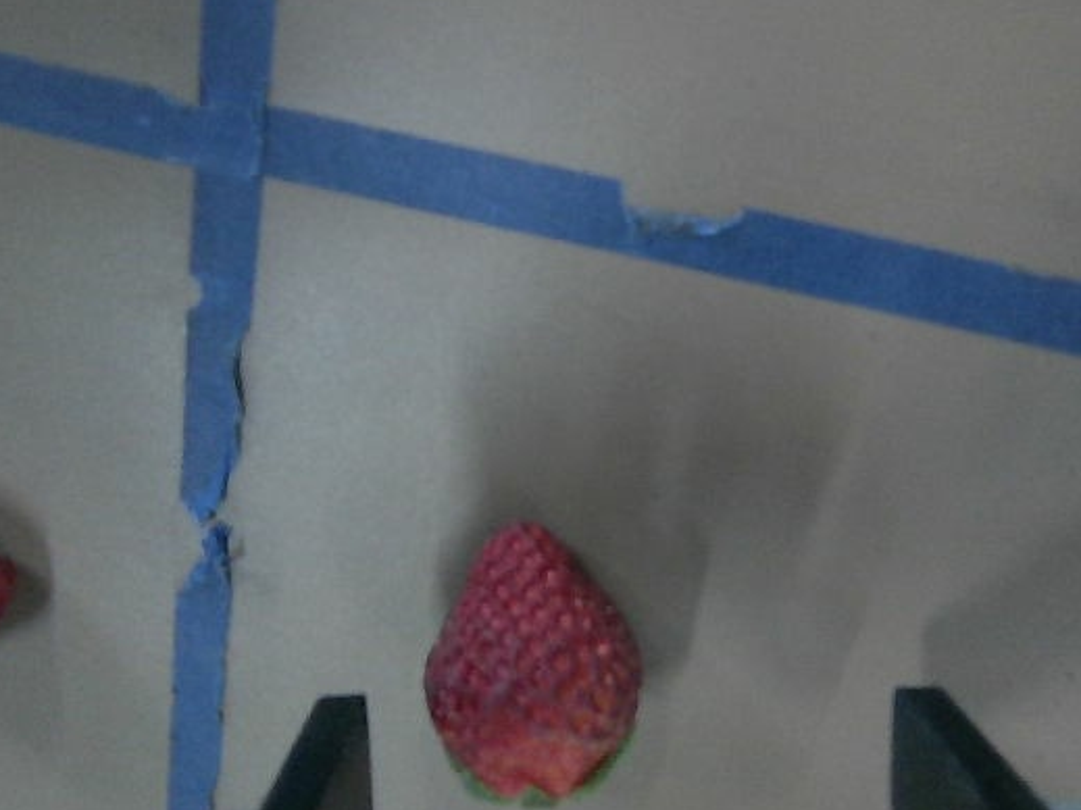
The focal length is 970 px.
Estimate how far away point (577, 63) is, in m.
0.12
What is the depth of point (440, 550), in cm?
15.4
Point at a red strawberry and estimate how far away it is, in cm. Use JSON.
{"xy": [534, 669], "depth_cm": 13.1}
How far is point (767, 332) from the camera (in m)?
0.13
